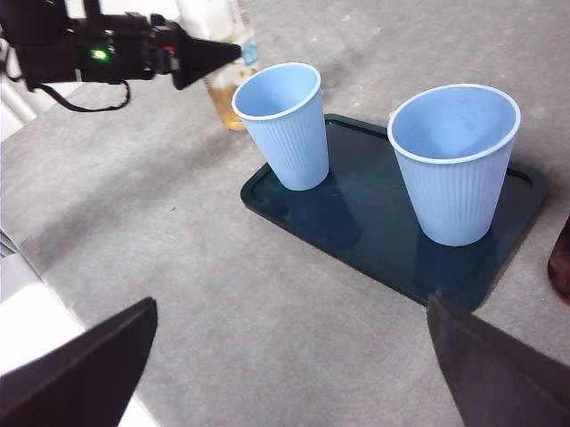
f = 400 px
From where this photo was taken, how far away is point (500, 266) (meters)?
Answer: 0.308 m.
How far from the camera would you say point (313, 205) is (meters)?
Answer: 0.409 m.
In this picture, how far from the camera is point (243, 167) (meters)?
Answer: 0.486 m.
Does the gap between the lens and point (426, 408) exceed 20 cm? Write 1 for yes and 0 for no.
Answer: 1
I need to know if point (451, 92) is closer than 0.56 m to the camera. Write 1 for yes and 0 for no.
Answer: 1
